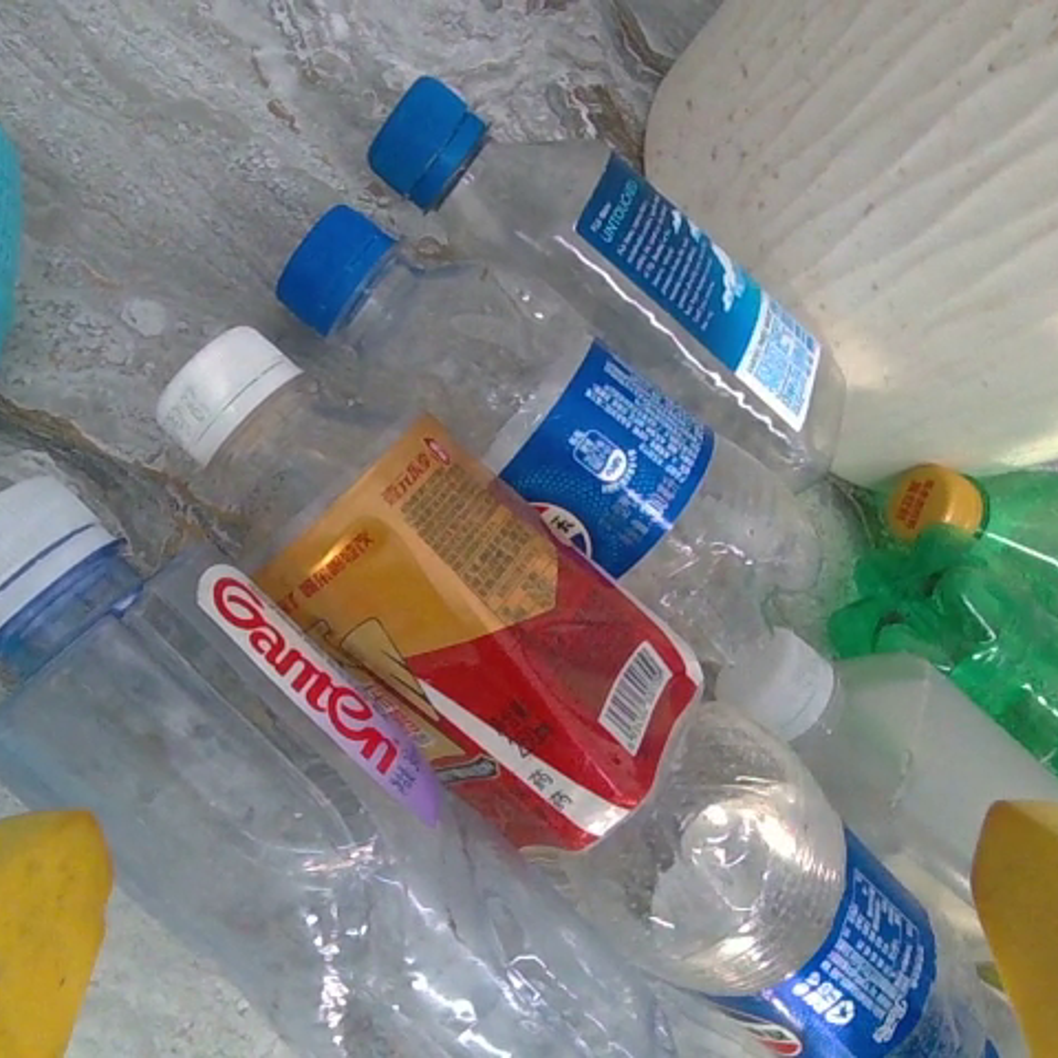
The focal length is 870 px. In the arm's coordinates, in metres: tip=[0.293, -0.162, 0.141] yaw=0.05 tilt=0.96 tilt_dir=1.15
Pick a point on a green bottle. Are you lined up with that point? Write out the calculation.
Green bottle: pixel (937, 605)
Spot straight below the gripper: (313, 858)
Offset right in the picture ≈ 0.196 m
Offset up in the picture ≈ 0.076 m
Picture right, in the arm's axes = (cos(yaw), sin(yaw)) = (cos(0.05), sin(0.05)) = (0.999, 0.050)
Picture up, in the arm's axes = (-sin(yaw), cos(yaw)) = (-0.050, 0.999)
Move = offset right · picture right + offset up · picture up = 0.196 · (0.999, 0.050) + 0.076 · (-0.050, 0.999) = (0.192, 0.086) m
New position = tip + move = (0.293, -0.162) + (0.192, 0.086) = (0.485, -0.076) m
Length of the move = √(0.192² + 0.086²) = 0.210 m
Lined up (within 0.02 m)? 0.210 ≥ 0.02, so no
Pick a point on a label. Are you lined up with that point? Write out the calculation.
Label: pixel (633, 225)
Spot straight below the gripper: (313, 858)
Offset right in the picture ≈ 0.070 m
Offset up in the picture ≈ 0.161 m
Picture right, in the arm's axes = (cos(yaw), sin(yaw)) = (cos(0.05), sin(0.05)) = (0.999, 0.050)
Picture up, in the arm's axes = (-sin(yaw), cos(yaw)) = (-0.050, 0.999)
Move = offset right · picture right + offset up · picture up = 0.070 · (0.999, 0.050) + 0.161 · (-0.050, 0.999) = (0.062, 0.164) m
New position = tip + move = (0.293, -0.162) + (0.062, 0.164) = (0.355, 0.002) m
Length of the move = √(0.062² + 0.164²) = 0.175 m
Lined up (within 0.02 m)? 0.175 ≥ 0.02, so no
